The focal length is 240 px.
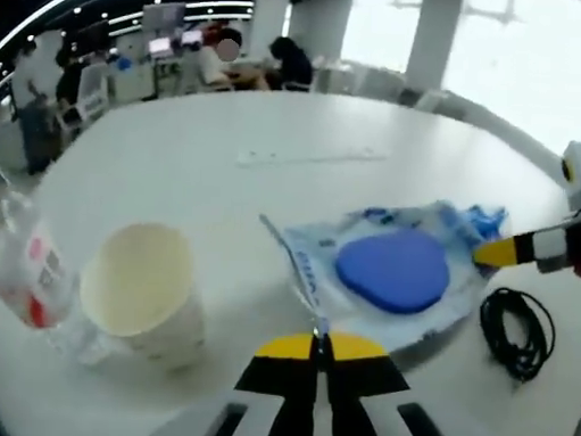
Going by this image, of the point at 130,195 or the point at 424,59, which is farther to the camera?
the point at 424,59

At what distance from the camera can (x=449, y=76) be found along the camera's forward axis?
6.562ft

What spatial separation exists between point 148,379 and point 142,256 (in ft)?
0.304

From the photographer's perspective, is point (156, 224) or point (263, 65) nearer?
point (156, 224)

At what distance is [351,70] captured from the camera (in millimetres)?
2702

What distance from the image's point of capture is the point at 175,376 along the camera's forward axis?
12.5 centimetres

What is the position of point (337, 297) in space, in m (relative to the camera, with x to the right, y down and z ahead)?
(0.027, 0.047, 0.135)

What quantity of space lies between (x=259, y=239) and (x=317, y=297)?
116mm

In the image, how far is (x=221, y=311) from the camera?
0.172m

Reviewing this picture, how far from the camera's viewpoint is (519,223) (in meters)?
0.324

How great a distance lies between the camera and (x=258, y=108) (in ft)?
2.026

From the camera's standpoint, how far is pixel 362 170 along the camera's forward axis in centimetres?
37.9

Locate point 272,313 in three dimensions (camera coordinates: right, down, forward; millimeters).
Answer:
(-15, 72, 174)

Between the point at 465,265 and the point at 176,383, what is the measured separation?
25.7 cm

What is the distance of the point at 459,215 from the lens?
0.205 m

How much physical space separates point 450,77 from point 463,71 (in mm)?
206

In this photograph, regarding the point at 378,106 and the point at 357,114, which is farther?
the point at 378,106

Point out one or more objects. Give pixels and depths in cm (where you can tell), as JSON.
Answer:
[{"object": "coiled black cable", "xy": [517, 332]}, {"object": "paper cup", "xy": [146, 303], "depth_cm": 9.1}, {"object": "white table", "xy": [230, 167], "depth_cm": 34.2}, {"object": "red label", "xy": [38, 311]}]
